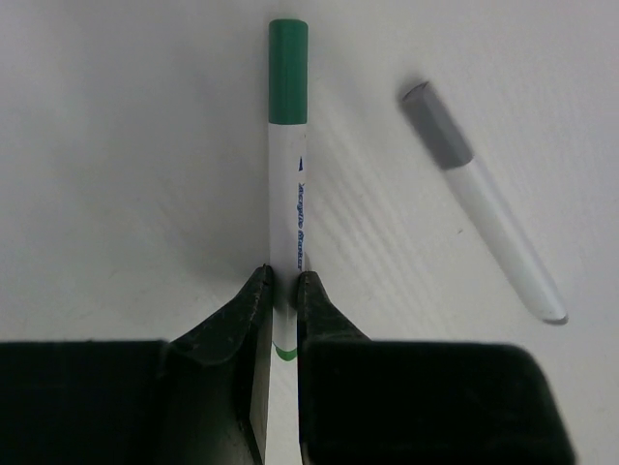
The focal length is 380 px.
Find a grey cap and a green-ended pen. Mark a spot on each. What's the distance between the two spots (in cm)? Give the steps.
Grey cap: pixel (424, 110), depth ≈ 12.6 cm
Green-ended pen: pixel (286, 33), depth ≈ 11.0 cm
Difference in the image plane ≈ 4.8 cm
Depth difference = 12.6 - 11.0 = 1.6 cm
Straight-line distance = sqrt(difference in the image plane^2 + depth difference^2) = sqrt(4.8^2 + 1.6^2) = 5.1 cm
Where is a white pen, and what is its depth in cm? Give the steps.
Location: (474, 188)
Edge pixels: (469, 217), (502, 197)
Apparent size = sqrt((502 - 469)^2 + (217 - 197)^2) = 39 px
True size ≈ 1.5 cm
Depth = focal length * true size / apparent size = 380 * 1.5 / 39 = 14.6 cm
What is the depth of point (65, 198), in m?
0.129
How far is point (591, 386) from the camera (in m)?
0.191
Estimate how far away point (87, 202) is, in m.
0.131
